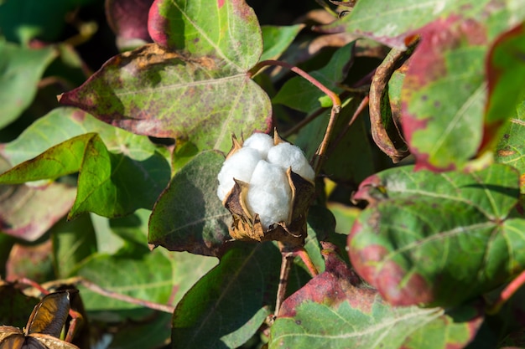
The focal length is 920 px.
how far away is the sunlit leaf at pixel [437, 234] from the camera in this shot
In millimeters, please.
Estimated at 400 millimeters.
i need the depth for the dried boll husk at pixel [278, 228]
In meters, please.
I'd estimate 0.454 meters.
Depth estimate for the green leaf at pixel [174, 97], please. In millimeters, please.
Estimated at 535 millimeters.
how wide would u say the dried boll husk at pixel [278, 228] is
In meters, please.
Looks like 0.042 meters.
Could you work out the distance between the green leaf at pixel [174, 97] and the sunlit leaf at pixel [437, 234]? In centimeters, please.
Straight line: 19.9 centimeters.
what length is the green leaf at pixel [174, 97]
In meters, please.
Maybe 0.120 meters.
